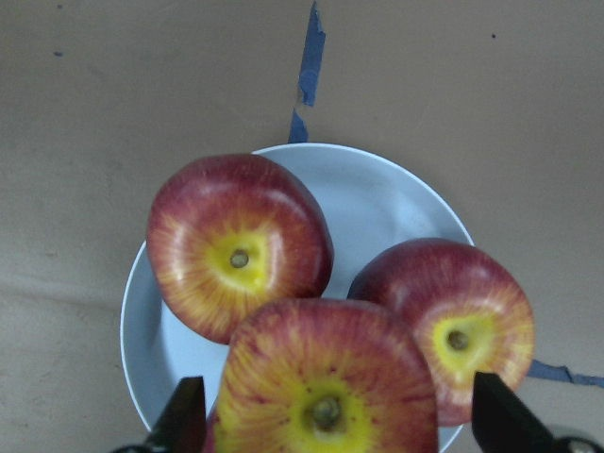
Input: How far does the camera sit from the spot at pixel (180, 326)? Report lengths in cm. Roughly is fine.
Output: Close to 22 centimetres.
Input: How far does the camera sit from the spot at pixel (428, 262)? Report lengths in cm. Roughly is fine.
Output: Close to 17 centimetres.
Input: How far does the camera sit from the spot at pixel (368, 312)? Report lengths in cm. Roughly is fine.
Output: Close to 12 centimetres.
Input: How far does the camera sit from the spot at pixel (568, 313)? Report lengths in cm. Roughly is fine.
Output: Close to 24 centimetres.
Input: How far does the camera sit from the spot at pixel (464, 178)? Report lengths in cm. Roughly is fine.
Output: Close to 24 centimetres.
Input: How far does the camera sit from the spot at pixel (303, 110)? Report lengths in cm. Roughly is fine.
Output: Close to 23 centimetres.
